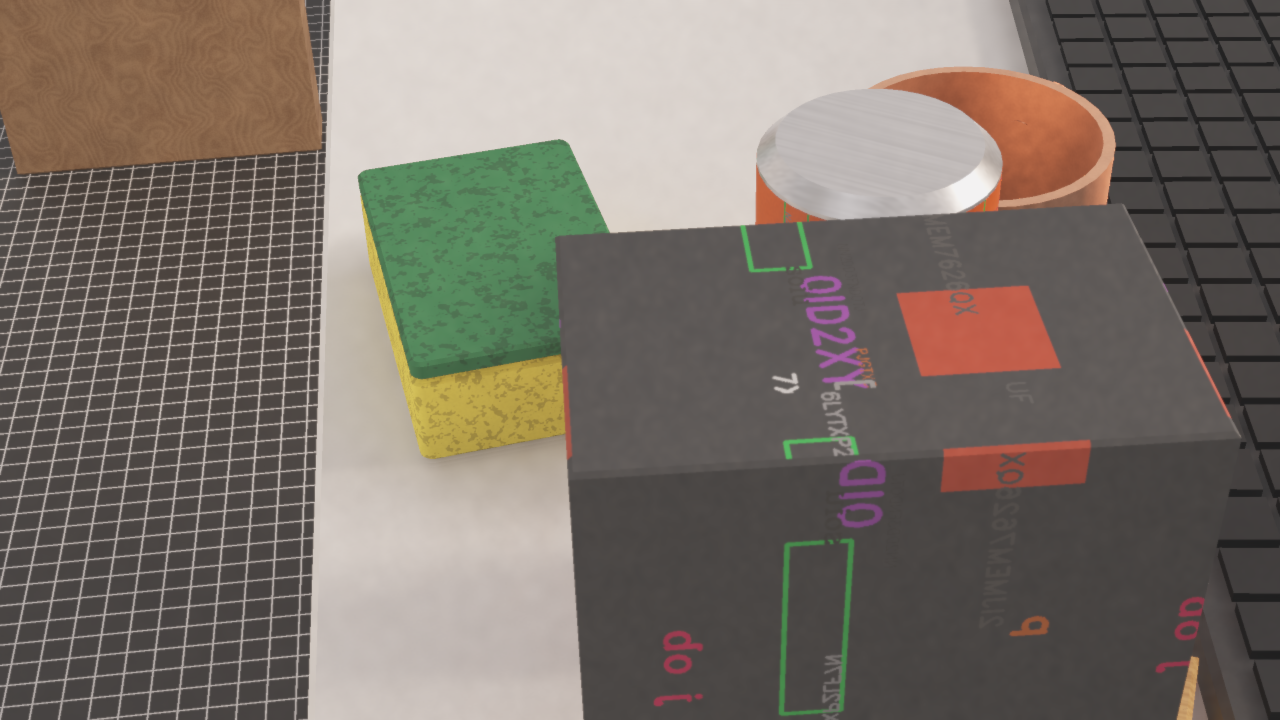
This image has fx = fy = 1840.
How far is the spot at [920, 113] from the sponge at [476, 288], in metres? Return JSON. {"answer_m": 0.166}
depth from camera for the spot at [1189, 316]
Use metres. Return JSON. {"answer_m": 0.540}
depth from camera for the sponge at [476, 288]
Use metres. Return JSON. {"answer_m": 0.527}
